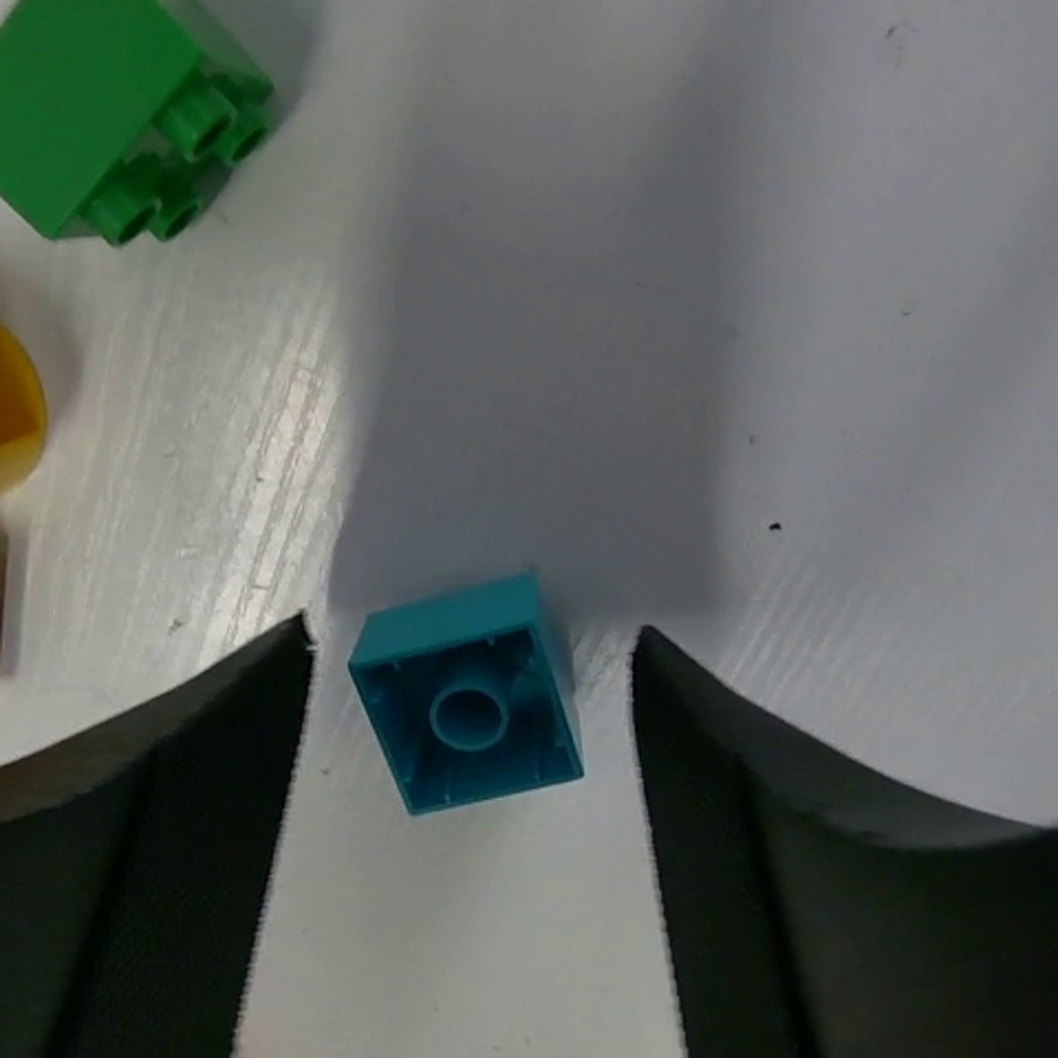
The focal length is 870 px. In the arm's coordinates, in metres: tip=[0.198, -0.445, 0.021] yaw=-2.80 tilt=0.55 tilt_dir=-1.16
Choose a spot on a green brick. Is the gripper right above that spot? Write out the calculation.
Green brick: at (102, 115)
Spot straight below the gripper: (465, 636)
Gap right in the image ~ -0.042 m
Gap up in the image ~ 0.080 m
Image right, in the arm's axes = (cos(yaw), sin(yaw)) = (cos(-2.80), sin(-2.80)) = (-0.942, -0.335)
Image up, in the arm's axes = (-sin(yaw), cos(yaw)) = (0.335, -0.942)
Move = gap right * image right + gap up * image up = -0.042 * (-0.942, -0.335) + 0.080 * (0.335, -0.942) = (0.066, -0.061) m
New position = tip + move = (0.198, -0.445) + (0.066, -0.061) = (0.264, -0.506) m
Distance to move = sqrt(0.066**2 + (-0.061)**2) = 0.090 m
Lined up (within 0.02 m)? 0.090 >= 0.02, so no
